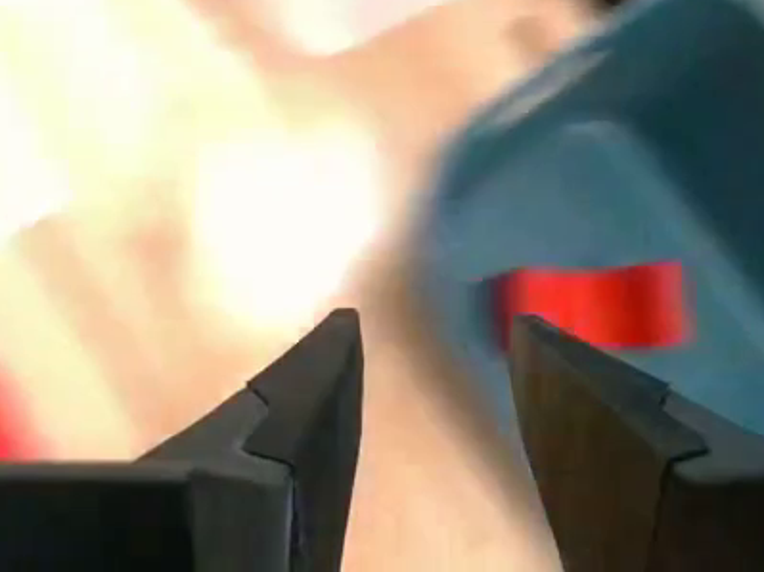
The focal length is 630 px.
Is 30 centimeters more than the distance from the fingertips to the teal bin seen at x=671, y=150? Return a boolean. True
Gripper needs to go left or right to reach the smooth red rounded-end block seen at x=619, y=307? Right.
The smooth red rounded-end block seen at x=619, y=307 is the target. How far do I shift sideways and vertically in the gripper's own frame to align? Right by 2.8 inches, down by 1.8 inches.
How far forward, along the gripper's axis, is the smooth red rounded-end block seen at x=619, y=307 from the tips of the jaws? 4.0 inches.
